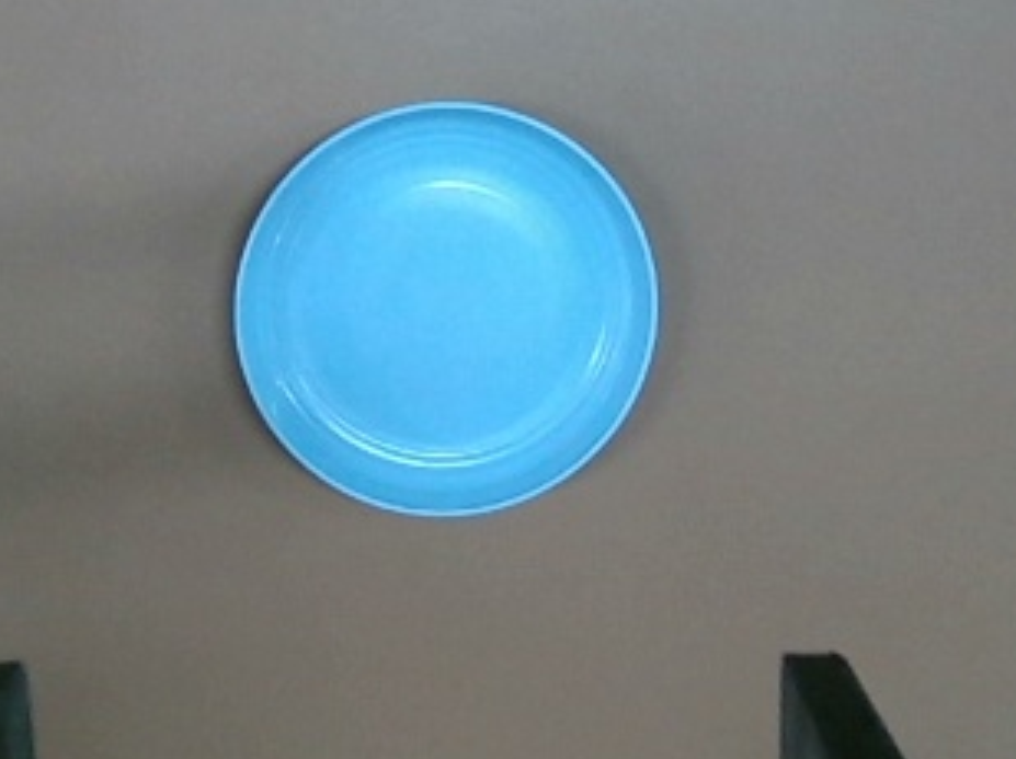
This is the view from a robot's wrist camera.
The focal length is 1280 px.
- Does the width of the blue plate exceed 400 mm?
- No
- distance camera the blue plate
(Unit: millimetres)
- 607 mm
